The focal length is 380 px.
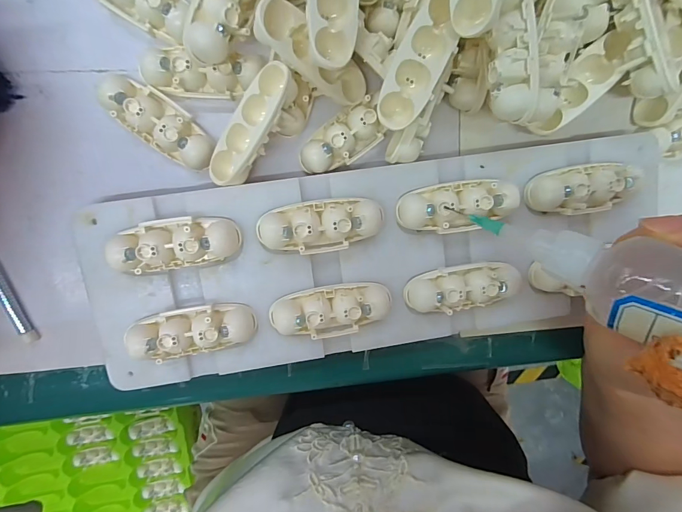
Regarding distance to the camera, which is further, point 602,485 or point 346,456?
point 602,485

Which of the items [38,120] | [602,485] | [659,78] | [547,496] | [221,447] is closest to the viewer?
[659,78]

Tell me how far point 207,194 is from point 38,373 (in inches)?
5.69

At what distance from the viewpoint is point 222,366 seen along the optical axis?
208mm

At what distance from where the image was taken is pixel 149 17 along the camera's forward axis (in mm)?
186

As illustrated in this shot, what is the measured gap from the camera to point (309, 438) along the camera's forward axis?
263mm

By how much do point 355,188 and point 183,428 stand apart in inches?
17.95

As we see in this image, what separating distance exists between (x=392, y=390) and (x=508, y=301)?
239 millimetres

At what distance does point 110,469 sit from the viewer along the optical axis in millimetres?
513

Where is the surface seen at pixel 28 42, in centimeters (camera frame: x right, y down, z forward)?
(-15.4, -10.5, 18.8)

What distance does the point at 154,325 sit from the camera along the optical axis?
0.19 metres

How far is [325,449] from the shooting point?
25.7 cm

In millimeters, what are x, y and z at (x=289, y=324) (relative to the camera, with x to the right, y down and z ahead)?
(-26, 35, 195)

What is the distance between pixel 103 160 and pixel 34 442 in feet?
1.71

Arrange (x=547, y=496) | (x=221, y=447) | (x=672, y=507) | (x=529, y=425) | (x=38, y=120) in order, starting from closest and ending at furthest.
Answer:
(x=38, y=120), (x=547, y=496), (x=672, y=507), (x=221, y=447), (x=529, y=425)

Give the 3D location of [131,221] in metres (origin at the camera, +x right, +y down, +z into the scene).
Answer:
(-0.104, -0.017, 0.190)

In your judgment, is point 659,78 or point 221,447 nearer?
point 659,78

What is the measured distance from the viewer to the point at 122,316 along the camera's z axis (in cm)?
19.6

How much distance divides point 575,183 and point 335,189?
12.5 centimetres

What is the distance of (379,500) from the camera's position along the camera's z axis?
0.23m

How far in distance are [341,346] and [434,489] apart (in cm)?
10.9

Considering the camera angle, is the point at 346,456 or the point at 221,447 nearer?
the point at 346,456

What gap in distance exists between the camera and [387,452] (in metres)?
0.25
